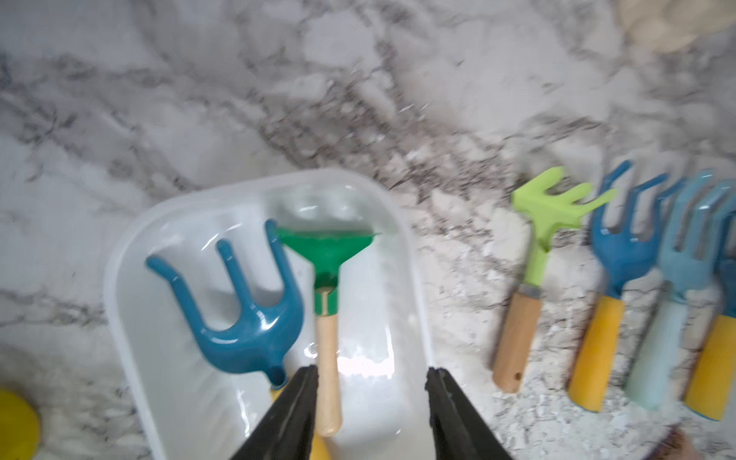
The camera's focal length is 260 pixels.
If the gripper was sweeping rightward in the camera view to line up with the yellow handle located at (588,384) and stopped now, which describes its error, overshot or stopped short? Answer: stopped short
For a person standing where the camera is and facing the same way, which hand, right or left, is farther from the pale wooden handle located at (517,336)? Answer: left
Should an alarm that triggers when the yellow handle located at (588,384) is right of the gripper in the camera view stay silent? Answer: no
